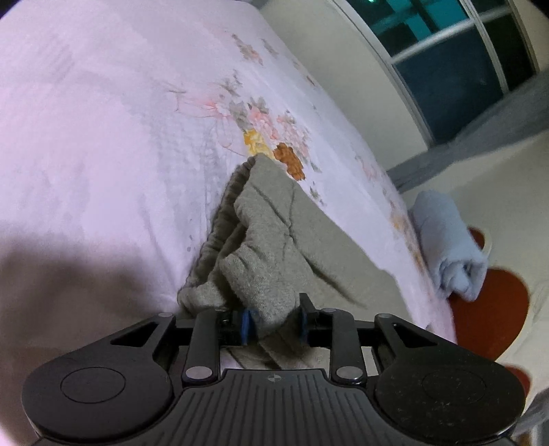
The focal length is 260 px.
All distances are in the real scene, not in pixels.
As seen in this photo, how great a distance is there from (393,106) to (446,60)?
24.15 inches

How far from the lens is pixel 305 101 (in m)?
0.58

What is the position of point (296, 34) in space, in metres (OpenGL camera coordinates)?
(0.130, 1.252, -1.202)

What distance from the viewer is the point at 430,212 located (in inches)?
50.06

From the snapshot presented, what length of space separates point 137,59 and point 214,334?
22.6cm

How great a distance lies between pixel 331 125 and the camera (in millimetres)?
665

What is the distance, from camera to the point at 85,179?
0.10m

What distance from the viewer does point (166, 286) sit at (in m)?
0.12

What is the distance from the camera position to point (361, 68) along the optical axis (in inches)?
52.43

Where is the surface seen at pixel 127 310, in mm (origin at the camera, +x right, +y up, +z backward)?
(-66, -32, -99)

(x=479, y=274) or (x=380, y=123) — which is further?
(x=380, y=123)

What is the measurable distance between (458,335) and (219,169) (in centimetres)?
161.7

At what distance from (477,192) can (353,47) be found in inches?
59.22

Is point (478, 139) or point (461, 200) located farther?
point (461, 200)

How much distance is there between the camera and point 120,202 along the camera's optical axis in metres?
0.12

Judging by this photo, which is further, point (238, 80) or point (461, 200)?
point (461, 200)

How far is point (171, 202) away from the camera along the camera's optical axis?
0.475 ft

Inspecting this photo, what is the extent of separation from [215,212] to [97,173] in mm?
87

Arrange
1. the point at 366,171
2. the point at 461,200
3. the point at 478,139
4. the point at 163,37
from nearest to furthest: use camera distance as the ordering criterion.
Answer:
1. the point at 163,37
2. the point at 366,171
3. the point at 478,139
4. the point at 461,200

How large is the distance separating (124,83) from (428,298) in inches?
40.13

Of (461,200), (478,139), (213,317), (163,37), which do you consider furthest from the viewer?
(461,200)

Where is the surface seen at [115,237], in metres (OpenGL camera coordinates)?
(-0.077, 0.001, -0.107)

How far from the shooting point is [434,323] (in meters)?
0.80
